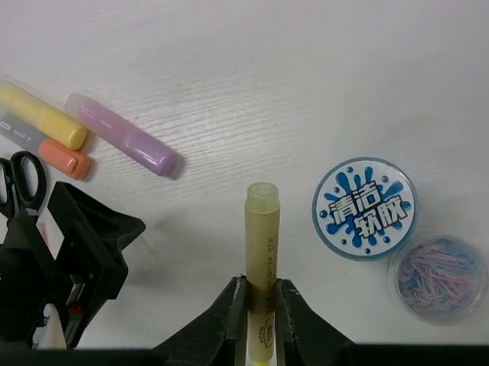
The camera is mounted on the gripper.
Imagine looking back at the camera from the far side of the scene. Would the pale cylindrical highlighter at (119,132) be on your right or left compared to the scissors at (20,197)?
Left
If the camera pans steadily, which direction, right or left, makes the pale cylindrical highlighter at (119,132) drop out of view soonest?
Right
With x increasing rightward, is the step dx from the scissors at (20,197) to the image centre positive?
Yes
